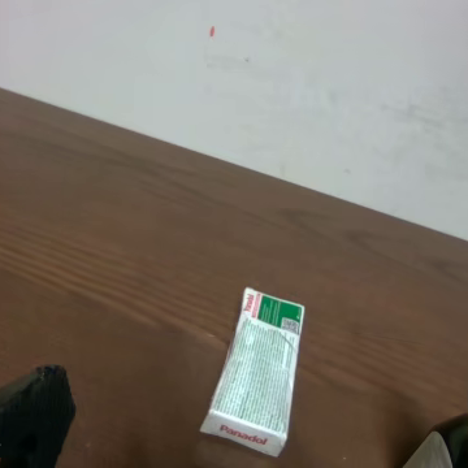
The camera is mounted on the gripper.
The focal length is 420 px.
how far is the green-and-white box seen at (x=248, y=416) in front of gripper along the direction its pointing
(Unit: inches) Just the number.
4.2
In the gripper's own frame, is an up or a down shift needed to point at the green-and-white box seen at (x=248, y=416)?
down
